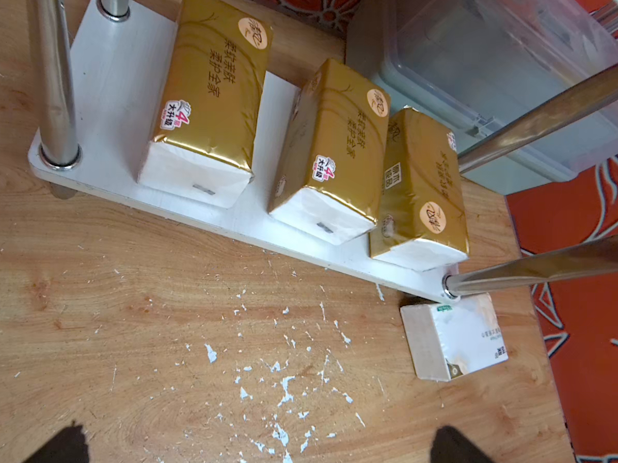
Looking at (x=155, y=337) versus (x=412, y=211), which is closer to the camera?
(x=155, y=337)

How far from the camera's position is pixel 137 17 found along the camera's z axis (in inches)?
13.09

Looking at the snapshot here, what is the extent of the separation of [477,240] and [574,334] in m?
0.27

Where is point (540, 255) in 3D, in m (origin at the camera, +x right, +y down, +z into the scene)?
(0.234, 0.026, 0.404)

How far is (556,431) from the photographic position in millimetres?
638

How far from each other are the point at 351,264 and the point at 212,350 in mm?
173

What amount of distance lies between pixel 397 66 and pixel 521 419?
1.757 feet

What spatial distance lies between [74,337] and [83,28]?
26.4 centimetres

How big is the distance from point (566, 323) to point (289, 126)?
0.68 metres

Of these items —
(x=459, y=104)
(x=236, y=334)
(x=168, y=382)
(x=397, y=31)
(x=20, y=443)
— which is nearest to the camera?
(x=20, y=443)

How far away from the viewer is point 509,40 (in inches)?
17.97

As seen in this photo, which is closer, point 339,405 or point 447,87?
point 339,405

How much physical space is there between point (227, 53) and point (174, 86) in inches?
2.20

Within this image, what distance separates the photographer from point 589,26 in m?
0.61

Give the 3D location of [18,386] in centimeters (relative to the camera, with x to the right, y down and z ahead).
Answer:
(-23.5, 11.8, 24.1)

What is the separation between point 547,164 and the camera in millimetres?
644

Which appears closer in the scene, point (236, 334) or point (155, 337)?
point (155, 337)

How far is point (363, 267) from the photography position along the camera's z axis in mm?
406

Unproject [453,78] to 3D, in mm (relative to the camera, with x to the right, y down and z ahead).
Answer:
(182, -186, 499)

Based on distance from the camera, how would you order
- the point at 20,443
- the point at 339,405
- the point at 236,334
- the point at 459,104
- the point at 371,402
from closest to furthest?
1. the point at 20,443
2. the point at 236,334
3. the point at 339,405
4. the point at 371,402
5. the point at 459,104

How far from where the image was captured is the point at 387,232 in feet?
1.29

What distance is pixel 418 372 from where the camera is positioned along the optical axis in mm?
496

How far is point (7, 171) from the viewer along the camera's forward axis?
28.0 centimetres
